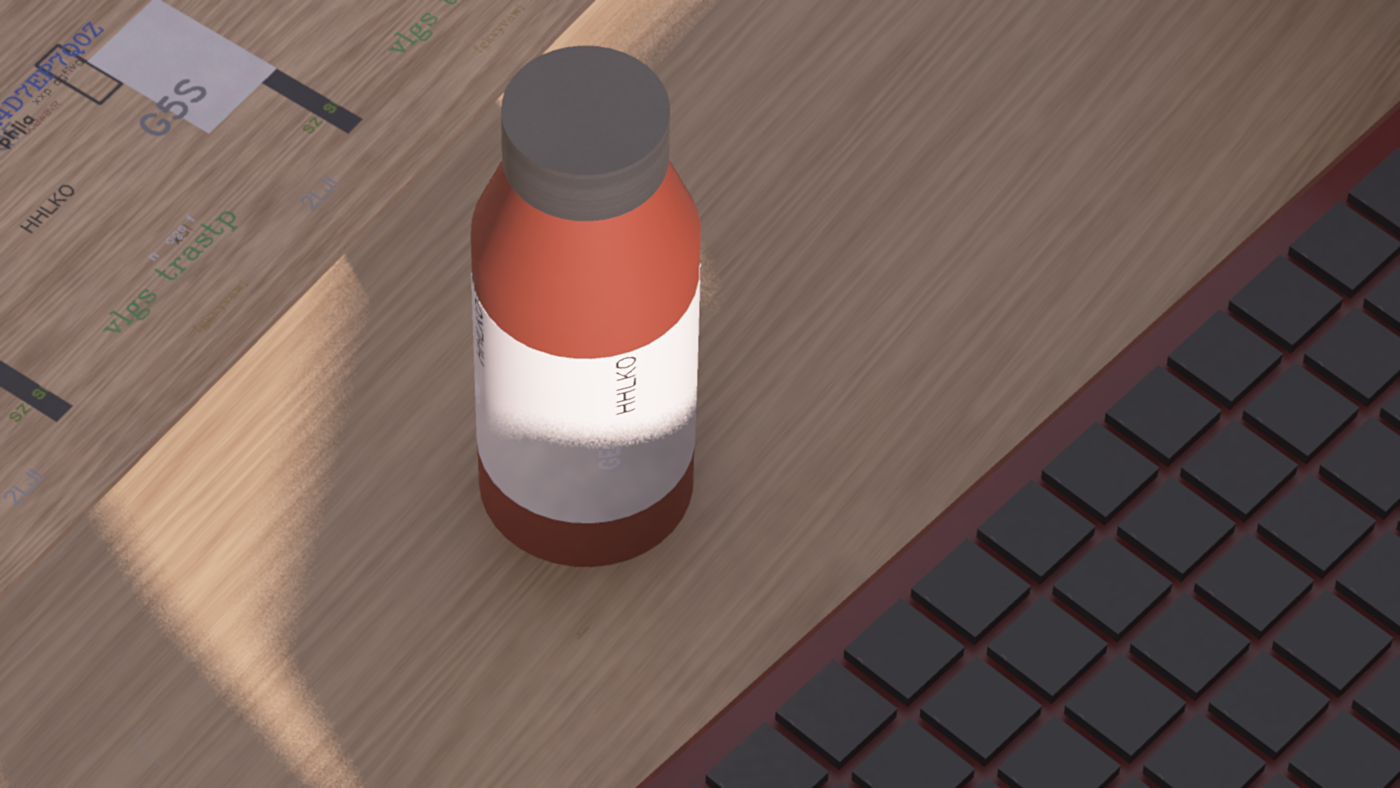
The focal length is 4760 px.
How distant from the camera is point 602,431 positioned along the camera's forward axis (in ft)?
2.90

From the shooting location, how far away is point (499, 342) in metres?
0.87

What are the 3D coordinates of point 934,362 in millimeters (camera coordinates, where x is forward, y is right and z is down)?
(951, 47, -6)

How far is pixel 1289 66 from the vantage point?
999 millimetres

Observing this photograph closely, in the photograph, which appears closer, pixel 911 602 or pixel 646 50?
pixel 911 602

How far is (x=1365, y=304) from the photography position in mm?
942

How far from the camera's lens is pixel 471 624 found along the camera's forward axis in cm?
91.2

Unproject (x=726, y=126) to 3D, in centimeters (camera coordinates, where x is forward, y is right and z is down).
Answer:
(98.7, 0.5, -5.5)

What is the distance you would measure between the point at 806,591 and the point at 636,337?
7.8 cm

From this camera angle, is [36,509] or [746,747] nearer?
[746,747]

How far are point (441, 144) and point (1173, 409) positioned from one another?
1090 millimetres

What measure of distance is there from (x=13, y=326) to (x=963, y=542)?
1.08 metres

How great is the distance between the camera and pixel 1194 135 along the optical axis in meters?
0.99

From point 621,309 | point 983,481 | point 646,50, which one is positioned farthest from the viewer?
point 646,50

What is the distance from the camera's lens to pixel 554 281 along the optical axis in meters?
0.85

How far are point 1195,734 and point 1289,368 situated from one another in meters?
0.09

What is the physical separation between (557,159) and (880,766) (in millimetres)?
130

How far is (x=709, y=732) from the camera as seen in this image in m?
0.88

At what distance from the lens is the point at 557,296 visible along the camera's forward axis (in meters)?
0.85

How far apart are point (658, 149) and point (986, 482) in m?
0.12

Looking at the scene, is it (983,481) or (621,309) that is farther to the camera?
(983,481)

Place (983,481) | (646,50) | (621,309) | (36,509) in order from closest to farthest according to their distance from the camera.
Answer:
(621,309) < (983,481) < (646,50) < (36,509)

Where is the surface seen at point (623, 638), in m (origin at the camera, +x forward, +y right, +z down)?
(0.910, -0.015, 0.047)
